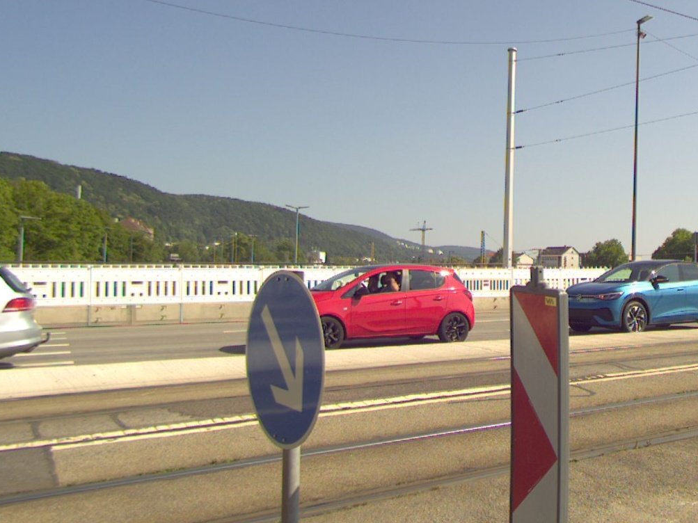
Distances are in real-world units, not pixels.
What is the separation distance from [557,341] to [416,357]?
108 inches

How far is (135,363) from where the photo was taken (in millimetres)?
9134

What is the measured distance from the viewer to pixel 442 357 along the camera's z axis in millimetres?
9121

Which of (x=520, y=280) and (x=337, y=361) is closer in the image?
(x=337, y=361)

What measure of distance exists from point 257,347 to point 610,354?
5.67 meters

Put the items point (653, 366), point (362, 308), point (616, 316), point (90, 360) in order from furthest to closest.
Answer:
point (616, 316) > point (362, 308) > point (90, 360) > point (653, 366)

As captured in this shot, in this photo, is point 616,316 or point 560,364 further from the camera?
point 616,316

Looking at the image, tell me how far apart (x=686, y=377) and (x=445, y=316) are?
18.9ft

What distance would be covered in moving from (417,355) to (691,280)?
8.68 m

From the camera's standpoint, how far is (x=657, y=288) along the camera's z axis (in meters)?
14.2

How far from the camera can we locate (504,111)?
26461mm

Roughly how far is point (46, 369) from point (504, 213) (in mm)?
20378

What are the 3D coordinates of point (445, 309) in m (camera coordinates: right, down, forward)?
(1.81, 0.85, 12.64)

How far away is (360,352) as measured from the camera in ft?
32.0

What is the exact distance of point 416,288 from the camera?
12.4 meters

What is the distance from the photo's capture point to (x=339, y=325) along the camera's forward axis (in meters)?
11.7

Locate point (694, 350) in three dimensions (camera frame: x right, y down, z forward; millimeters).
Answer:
(5110, 1277, 9516)

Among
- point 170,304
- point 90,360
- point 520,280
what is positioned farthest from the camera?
point 520,280

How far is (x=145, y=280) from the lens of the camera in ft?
62.7

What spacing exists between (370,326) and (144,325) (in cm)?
709

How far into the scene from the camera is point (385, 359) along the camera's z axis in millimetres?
8993

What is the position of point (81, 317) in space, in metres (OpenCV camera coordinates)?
(-6.51, 1.33, 18.38)

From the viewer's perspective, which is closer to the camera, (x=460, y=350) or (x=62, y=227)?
(x=460, y=350)
